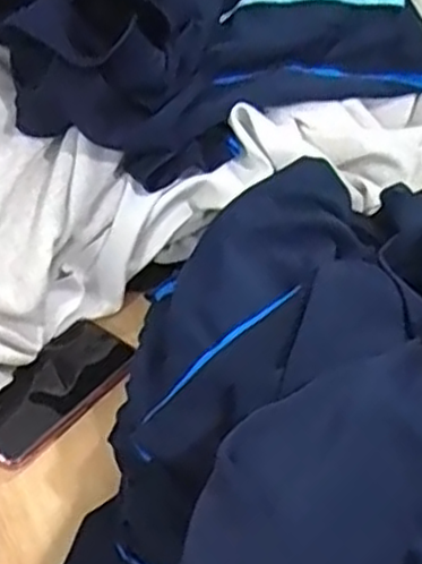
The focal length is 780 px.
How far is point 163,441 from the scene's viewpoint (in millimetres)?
509

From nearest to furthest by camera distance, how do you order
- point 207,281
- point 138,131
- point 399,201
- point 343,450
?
point 343,450 < point 207,281 < point 399,201 < point 138,131

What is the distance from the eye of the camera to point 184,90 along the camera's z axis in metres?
0.74

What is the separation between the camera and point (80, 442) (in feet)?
2.20

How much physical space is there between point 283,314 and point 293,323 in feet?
0.03

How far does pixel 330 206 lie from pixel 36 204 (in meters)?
0.27

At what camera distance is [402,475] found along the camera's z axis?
41.4cm

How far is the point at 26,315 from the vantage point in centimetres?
69.0

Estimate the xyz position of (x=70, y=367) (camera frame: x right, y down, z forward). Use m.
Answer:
(-0.143, 0.087, 0.789)

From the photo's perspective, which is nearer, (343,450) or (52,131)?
(343,450)

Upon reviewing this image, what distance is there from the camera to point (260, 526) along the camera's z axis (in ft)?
1.25

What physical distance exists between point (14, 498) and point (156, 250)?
0.27 meters

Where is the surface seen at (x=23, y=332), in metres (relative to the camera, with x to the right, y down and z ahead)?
(-0.168, 0.045, 0.689)

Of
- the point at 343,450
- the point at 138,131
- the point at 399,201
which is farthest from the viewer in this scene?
the point at 138,131

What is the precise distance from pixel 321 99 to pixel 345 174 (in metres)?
0.09

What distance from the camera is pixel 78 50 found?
66.0cm

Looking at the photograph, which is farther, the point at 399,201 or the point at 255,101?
the point at 255,101

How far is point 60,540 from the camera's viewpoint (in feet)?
1.97

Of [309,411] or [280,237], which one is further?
[280,237]

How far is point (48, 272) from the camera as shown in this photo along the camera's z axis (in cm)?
70.6

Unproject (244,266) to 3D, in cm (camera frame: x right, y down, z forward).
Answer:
(2.5, -1.2, 58.5)

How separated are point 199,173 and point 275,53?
15.6 cm

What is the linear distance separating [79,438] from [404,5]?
547mm
